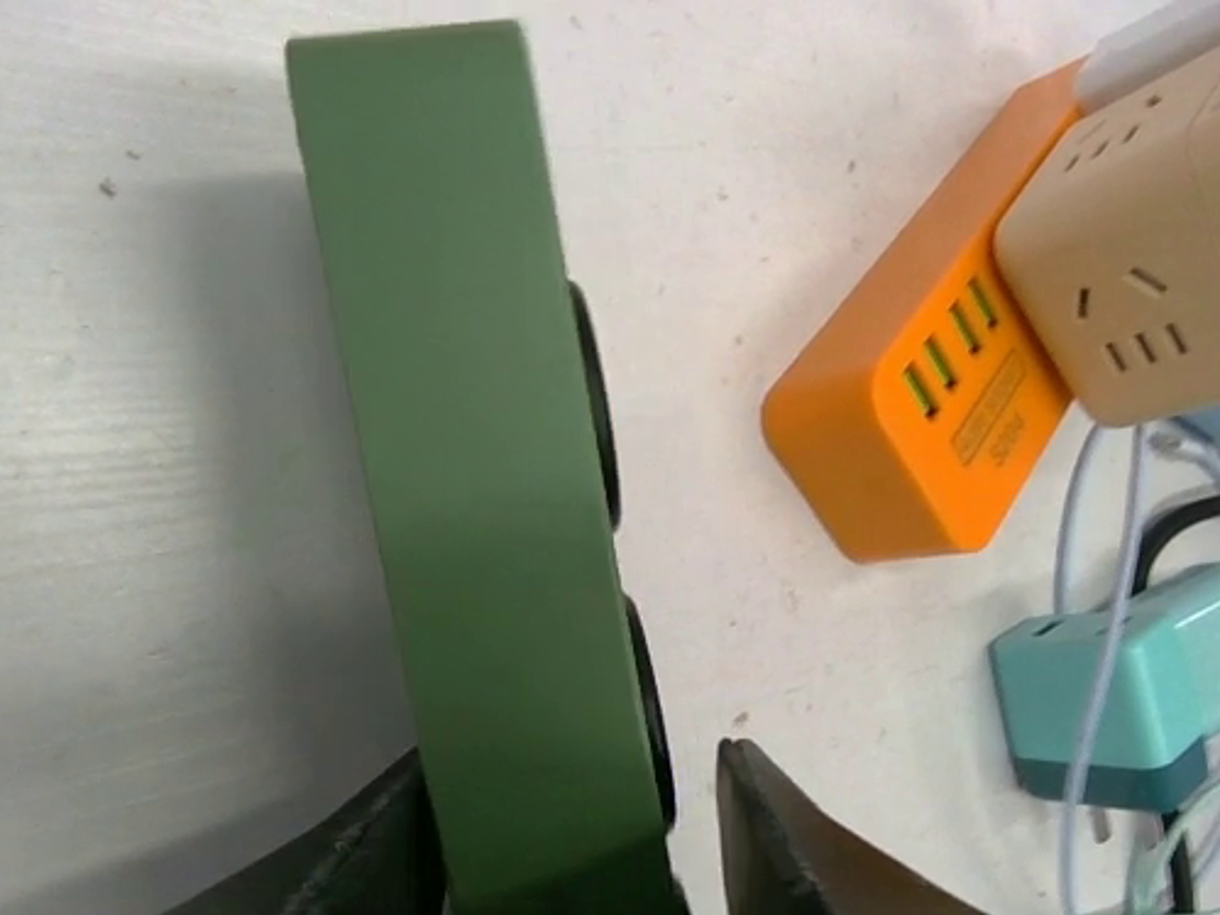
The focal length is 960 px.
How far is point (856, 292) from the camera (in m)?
0.223
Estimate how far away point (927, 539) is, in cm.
20.1
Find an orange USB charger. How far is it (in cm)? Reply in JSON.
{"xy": [915, 414], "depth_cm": 19.1}
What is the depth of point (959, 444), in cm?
19.8
